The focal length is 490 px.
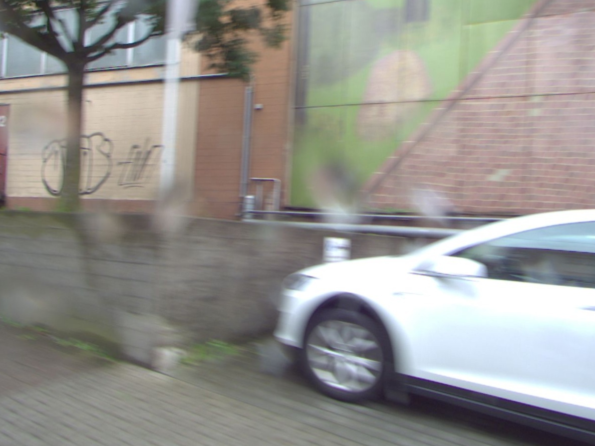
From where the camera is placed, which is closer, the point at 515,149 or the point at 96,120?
the point at 515,149

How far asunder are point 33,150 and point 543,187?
42.6 feet

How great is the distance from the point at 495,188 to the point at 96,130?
1003cm

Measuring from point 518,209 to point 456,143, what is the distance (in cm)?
176

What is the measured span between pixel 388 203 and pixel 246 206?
10.3ft

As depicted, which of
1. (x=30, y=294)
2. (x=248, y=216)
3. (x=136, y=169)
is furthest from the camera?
(x=136, y=169)

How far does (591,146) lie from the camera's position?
9.37 metres

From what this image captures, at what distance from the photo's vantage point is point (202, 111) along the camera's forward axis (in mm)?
12071

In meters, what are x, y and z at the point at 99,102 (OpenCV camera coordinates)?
(-5.28, -3.10, 13.17)

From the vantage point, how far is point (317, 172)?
1126 centimetres

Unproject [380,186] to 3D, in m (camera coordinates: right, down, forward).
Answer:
(1.81, -0.76, 10.73)

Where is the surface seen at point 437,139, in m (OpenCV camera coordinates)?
(2.93, -1.67, 10.36)

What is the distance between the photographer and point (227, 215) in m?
11.7

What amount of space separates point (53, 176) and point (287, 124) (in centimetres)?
696

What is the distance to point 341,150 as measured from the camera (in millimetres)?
11060

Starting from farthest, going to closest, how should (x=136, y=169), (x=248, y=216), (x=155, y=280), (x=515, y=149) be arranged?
(x=136, y=169), (x=248, y=216), (x=515, y=149), (x=155, y=280)

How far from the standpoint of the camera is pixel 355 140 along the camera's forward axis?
11.0 meters

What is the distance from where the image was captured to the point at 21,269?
5.27m

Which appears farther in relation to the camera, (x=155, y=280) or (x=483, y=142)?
(x=483, y=142)

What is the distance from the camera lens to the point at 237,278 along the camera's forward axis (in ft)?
16.5

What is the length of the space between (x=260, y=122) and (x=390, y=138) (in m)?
3.03

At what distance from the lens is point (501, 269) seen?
3.49 metres
